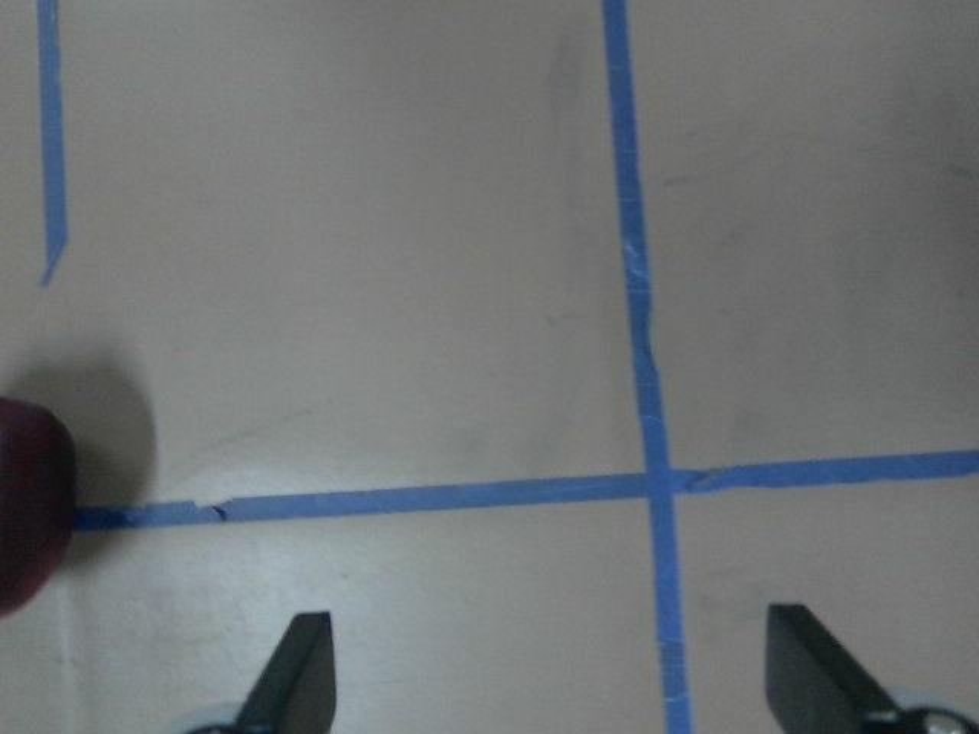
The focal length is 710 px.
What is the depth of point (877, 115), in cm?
28.2
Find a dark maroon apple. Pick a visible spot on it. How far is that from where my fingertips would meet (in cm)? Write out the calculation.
Where the fingertips would meet: pixel (545, 624), depth: about 16.0 cm
Dark maroon apple: pixel (35, 442), depth: about 27.6 cm
Ahead = object depth - fingertip depth = 27.6 - 16.0 = 11.6 cm
Right of the fingertips: about -19.0 cm
Down from the fingertips: about -2.9 cm
Straight-line distance = sqrt(ahead^2 + right^2 + down^2) = sqrt(11.6^2 + (-19.0)^2 + (-2.9)^2) = 22.4 cm
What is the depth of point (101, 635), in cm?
29.8
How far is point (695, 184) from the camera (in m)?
0.285
